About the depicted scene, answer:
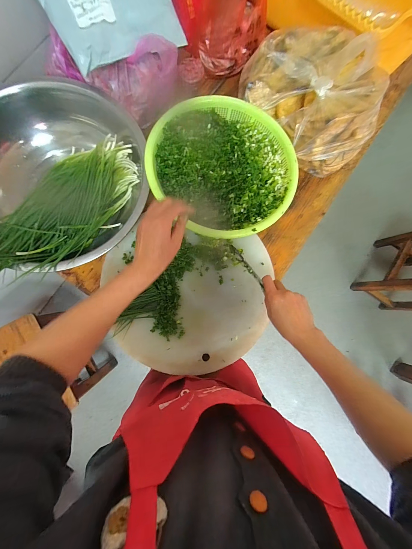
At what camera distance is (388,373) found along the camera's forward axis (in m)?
1.371

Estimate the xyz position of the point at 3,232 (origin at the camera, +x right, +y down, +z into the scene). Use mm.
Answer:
(-406, -85, 441)

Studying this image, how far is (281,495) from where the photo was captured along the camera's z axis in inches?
6.88

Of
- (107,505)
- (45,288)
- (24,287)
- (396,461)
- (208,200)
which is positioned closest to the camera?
(107,505)

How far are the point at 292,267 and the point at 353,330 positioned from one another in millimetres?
548

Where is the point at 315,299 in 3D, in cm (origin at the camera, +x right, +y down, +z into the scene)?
(77.2, 17.3, 154.5)

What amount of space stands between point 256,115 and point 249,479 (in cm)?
64.6

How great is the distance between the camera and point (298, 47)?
481mm

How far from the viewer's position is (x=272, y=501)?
0.565ft

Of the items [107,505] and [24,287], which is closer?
[107,505]

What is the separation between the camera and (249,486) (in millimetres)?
183

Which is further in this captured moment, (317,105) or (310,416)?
(310,416)

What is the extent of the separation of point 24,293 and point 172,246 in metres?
1.102

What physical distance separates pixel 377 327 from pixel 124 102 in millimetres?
1707

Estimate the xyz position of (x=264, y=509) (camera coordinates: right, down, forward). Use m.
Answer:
(0.044, 0.179, 0.167)

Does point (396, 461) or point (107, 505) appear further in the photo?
point (396, 461)

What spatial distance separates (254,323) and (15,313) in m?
1.181

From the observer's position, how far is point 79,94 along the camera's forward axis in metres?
0.456

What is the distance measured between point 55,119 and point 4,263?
0.326 metres

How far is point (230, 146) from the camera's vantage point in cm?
45.9

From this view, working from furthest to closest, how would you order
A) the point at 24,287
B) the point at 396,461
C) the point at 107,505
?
1. the point at 24,287
2. the point at 396,461
3. the point at 107,505

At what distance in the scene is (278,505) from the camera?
0.555ft

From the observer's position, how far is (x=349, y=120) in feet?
1.484
